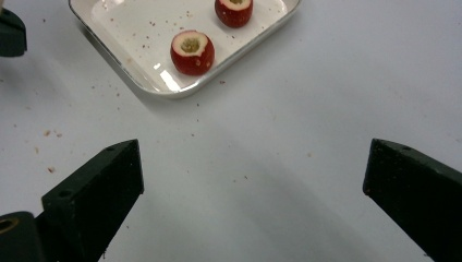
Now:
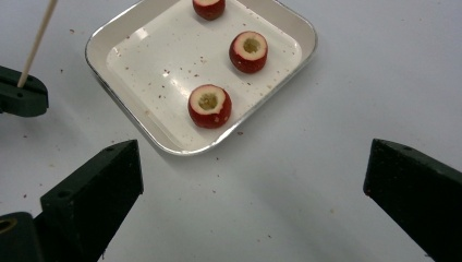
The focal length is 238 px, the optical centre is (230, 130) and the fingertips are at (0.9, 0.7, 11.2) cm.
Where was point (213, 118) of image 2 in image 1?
[194, 61]
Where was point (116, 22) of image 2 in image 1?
out of view
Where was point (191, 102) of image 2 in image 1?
[173, 44]
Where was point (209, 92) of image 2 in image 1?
[192, 37]
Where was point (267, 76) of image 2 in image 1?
[251, 31]
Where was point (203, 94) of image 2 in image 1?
[186, 38]
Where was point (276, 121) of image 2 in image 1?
[258, 72]
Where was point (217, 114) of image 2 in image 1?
[198, 56]
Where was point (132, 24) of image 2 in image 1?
out of view
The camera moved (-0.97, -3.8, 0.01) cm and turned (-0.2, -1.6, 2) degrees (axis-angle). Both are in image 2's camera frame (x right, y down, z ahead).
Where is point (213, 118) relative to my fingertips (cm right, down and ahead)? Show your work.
Same point in image 1: (194, 61)
Lens distortion: small
Corrected for the turn = (194, 61) rotated by (0.2, 1.6, -2) degrees = (198, 62)
Parallax in y = 62 − 118 = -56 px
Pixels from centre = 62 − 130 = -68 px
Depth = (focal length × move down − pixels from centre × move ahead) / parallax = (238 × (-3.8) − (-68) × 0.01) / (-56) = (-904.4 − (-0.68)) / (-56) = -903.72 / (-56) = 16.1 cm
Right of the camera = (x − centre x) × depth / focal length = (213 − 230) × 16.1 / 238 = -1.2 cm
Down from the camera = (y − centre y) × depth / focal length = (118 − 130) × 16.1 / 238 = -0.8 cm
Offset = (right, down, depth) − fingertips = (-1.2, -0.8, 16.1) − (0.9, 0.7, 11.2) = (-2.1, -1.5, 4.9) cm
Would closing now pinch that exact spot? no
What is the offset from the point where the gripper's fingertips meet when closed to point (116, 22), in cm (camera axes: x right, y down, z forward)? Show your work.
Same point in image 1: out of view, so can't triangulate
Depth ≈ 20.7 cm
Right of the camera ≈ -10.1 cm
Down from the camera ≈ -9.5 cm
Offset = (right, down, depth) − fingertips = (-10.1, -9.5, 20.7) − (0.9, 0.7, 11.2) = (-11.0, -10.2, 9.5) cm
Would closing now pinch that exact spot? no
